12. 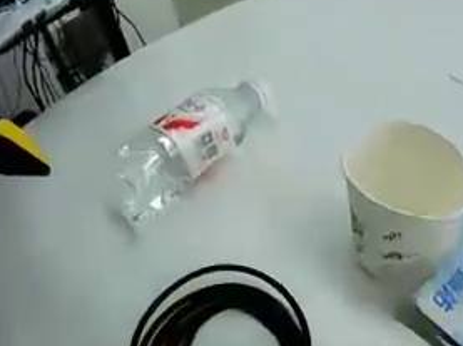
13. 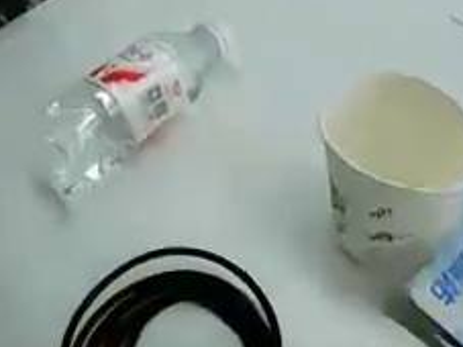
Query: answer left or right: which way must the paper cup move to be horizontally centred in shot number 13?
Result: left
